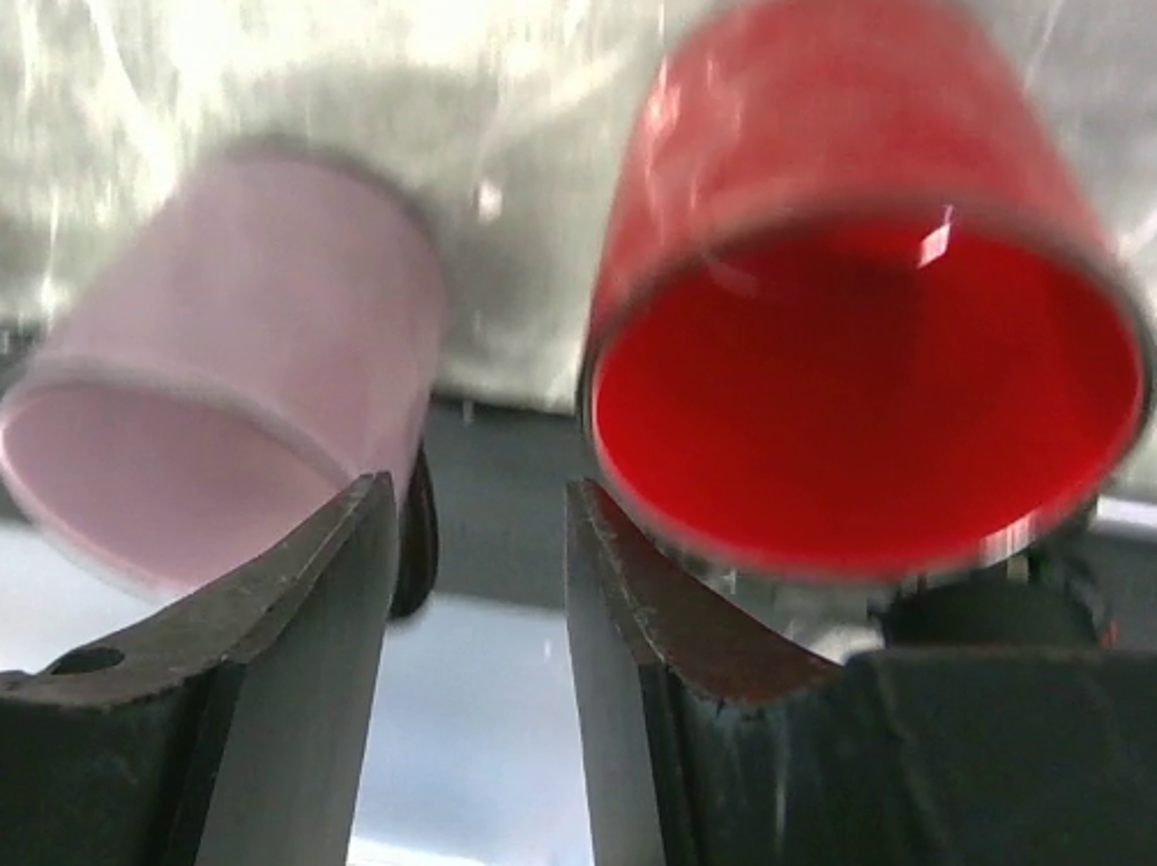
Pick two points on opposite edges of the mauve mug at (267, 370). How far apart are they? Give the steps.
Real size ~ 11.6 cm
Edge pixels: (97, 565), (405, 213)
Size in pixels = sqrt((405 - 97)**2 + (565 - 213)**2) = 468 px
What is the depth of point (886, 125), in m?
0.13
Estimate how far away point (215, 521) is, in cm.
23.3
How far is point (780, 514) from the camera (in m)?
0.18
